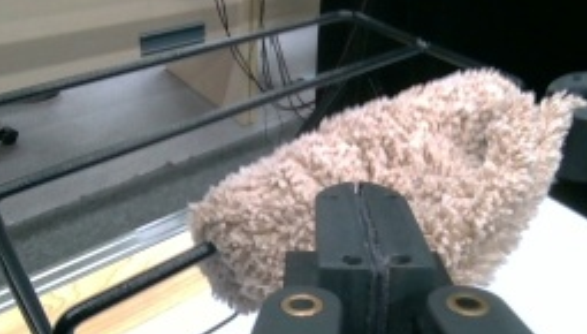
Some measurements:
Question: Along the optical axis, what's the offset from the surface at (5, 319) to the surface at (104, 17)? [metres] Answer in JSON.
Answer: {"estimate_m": 0.912}

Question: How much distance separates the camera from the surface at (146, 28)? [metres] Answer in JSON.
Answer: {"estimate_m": 1.428}

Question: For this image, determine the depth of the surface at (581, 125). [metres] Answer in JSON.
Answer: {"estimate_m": 0.144}

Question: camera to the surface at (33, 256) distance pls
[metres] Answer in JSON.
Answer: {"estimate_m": 1.268}

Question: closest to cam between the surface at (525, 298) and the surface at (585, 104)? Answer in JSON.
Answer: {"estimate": "surface at (585, 104)"}

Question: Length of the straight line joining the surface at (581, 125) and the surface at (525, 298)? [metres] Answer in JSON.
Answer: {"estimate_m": 0.372}

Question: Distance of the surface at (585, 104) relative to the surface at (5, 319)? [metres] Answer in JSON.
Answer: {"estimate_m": 0.460}

